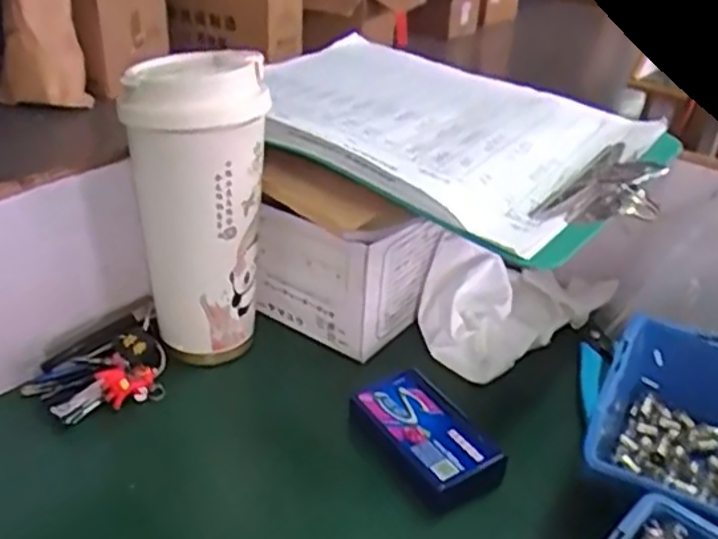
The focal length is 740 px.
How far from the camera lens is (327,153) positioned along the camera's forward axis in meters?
0.487

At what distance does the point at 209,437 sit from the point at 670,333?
307mm

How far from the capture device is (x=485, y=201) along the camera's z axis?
443 millimetres

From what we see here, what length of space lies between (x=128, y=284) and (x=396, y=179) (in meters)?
0.210

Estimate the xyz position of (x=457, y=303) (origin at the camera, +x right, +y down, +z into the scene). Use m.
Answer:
(0.068, 0.023, 0.516)

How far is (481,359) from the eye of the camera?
0.510 meters

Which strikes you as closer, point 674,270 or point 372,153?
point 372,153

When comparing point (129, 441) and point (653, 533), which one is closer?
point (653, 533)

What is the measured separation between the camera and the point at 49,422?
0.451m

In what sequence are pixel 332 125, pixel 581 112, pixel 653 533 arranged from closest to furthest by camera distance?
1. pixel 653 533
2. pixel 332 125
3. pixel 581 112

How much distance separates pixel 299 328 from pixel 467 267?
0.133 meters

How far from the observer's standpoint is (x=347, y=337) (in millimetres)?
520

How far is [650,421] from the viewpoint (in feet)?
1.496

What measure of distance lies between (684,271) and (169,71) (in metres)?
0.375

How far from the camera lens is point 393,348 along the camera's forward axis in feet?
1.786

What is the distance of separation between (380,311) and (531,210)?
12.8 cm

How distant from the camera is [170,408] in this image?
1.605ft

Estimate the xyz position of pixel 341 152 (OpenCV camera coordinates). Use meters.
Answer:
(-0.011, -0.076, 0.480)

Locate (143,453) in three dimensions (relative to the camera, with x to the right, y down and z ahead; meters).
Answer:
(-0.141, 0.120, 0.479)

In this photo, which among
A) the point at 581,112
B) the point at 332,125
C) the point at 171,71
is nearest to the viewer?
the point at 171,71

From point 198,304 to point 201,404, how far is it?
0.083m

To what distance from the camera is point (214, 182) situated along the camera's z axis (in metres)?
0.424
